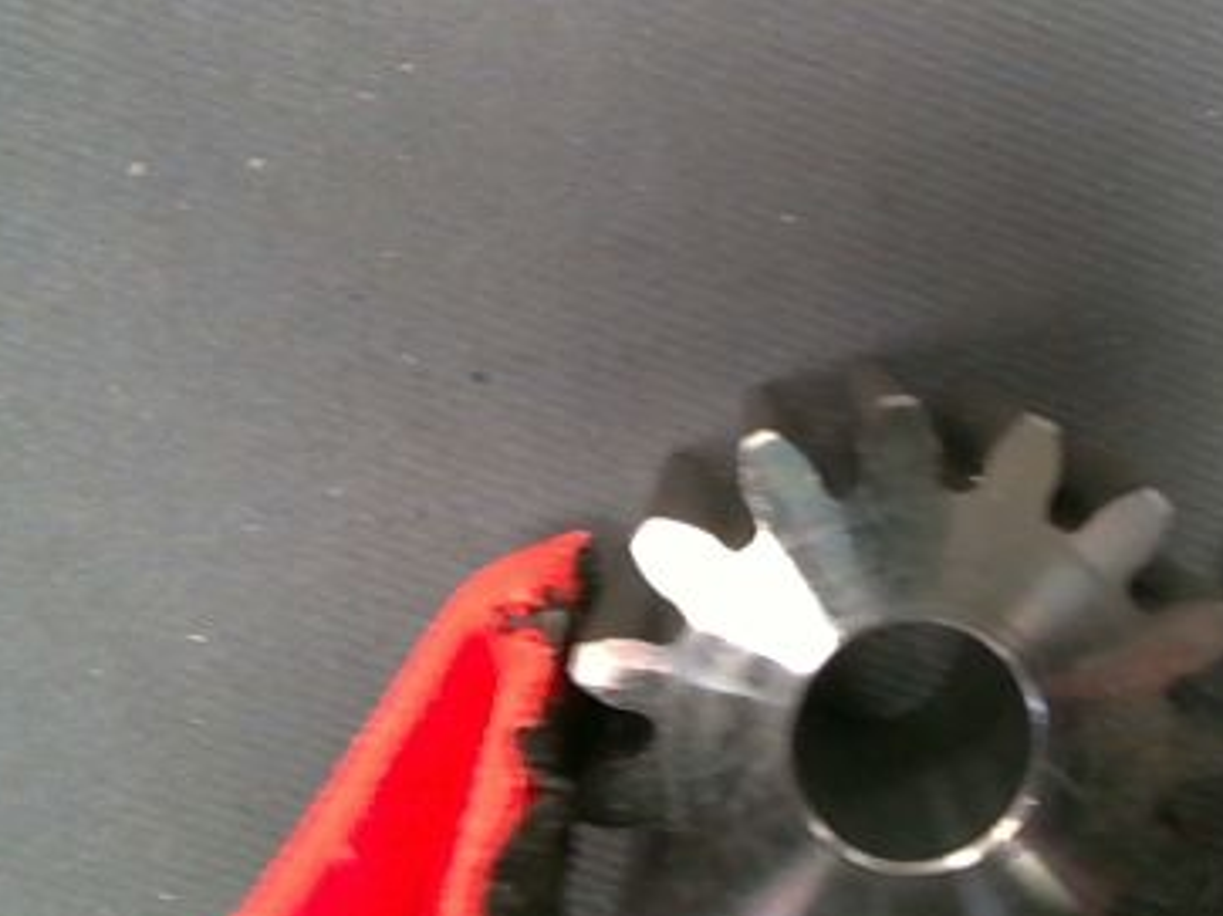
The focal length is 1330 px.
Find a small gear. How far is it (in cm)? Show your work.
Pixel: (994, 654)
Endpoints: (658, 633), (1150, 831)
Apparent size = √((1150 - 658)² + (831 - 633)²) = 530 px
Physical size ≈ 3.1 cm
Distance from the camera = focal length · physical size / apparent size = 1330 · 3.1 / 530 = 7.8 cm
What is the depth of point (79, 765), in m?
0.101
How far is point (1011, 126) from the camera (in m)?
0.103
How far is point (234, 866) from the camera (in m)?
0.102
